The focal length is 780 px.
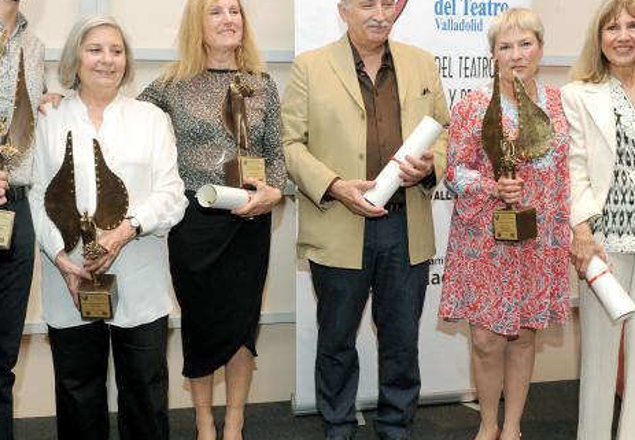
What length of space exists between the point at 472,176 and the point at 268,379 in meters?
1.45

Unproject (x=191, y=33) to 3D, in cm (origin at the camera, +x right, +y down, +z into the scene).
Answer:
(-41, -60, 250)

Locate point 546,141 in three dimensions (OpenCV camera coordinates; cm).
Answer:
(73, -25, 253)

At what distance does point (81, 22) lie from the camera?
2.27 m

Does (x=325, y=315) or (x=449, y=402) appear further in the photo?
(x=449, y=402)

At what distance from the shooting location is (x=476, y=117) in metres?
2.62

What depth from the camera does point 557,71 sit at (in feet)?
12.3

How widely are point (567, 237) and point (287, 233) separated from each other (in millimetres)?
1273

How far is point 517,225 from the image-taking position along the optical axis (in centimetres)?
245

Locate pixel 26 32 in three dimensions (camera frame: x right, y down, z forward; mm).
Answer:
(-834, -538, 2208)

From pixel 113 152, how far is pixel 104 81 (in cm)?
21

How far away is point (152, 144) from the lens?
2.33 meters

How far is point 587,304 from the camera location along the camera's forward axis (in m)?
2.76

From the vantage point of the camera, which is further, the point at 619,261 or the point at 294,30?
the point at 294,30

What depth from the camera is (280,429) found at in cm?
316

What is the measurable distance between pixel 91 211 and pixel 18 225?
8.0 inches

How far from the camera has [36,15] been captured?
3.13m

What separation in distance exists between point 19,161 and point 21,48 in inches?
12.1

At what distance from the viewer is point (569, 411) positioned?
341 cm

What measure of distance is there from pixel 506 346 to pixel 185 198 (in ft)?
4.19

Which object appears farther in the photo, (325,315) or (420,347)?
(420,347)
